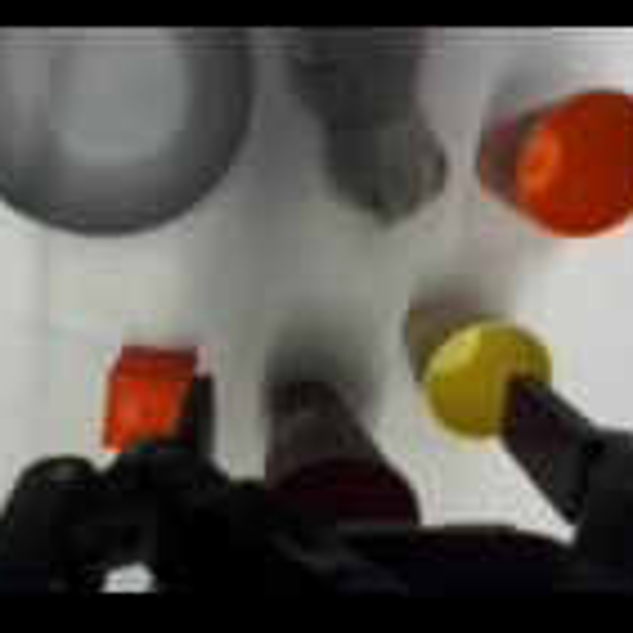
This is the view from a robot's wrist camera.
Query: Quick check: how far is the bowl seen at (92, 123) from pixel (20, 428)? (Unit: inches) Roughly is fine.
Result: roughly 9 in
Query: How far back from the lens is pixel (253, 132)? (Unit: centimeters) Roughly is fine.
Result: Estimated at 37 cm.
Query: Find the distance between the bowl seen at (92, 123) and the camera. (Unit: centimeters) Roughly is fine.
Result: About 34 cm from the camera.
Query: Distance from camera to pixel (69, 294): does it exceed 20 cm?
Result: Yep
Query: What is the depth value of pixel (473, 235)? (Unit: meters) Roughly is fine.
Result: That's 0.40 m.
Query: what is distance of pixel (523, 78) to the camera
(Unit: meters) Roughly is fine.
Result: Depth: 0.38 m.
